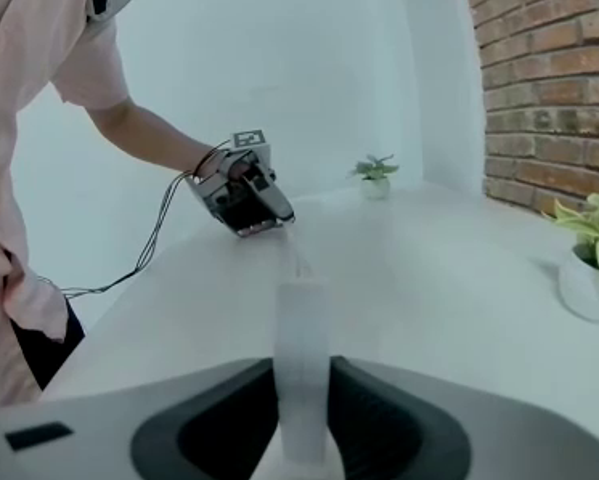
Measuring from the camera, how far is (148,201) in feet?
2.284

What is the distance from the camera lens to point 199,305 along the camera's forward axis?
229 millimetres

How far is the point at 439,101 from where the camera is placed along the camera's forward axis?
1.721 ft

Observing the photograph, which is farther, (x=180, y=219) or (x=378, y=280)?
(x=180, y=219)

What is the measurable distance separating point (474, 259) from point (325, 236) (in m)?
0.196

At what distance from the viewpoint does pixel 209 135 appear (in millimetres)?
653

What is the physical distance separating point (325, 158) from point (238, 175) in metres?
0.397

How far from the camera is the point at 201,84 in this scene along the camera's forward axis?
603 millimetres

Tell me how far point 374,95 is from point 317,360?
76.1cm

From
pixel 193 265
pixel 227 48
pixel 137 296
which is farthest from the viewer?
pixel 227 48

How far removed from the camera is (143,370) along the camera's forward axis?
15.4cm

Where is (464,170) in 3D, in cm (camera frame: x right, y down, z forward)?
(45.7, -19.2, 58.6)

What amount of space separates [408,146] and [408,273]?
530mm

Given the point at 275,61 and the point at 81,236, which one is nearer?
the point at 275,61

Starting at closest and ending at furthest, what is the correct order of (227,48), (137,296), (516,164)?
(137,296)
(516,164)
(227,48)

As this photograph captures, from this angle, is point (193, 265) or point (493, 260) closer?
point (493, 260)

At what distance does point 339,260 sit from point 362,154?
533mm

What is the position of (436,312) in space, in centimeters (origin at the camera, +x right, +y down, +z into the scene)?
(10.4, 5.5, 16.7)

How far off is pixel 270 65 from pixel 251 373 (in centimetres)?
75.3

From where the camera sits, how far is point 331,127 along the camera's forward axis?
26.42 inches

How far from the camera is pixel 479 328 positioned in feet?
0.462

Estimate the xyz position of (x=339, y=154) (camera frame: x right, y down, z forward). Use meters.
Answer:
(0.119, -0.254, 0.698)

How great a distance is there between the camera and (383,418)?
6.5 cm
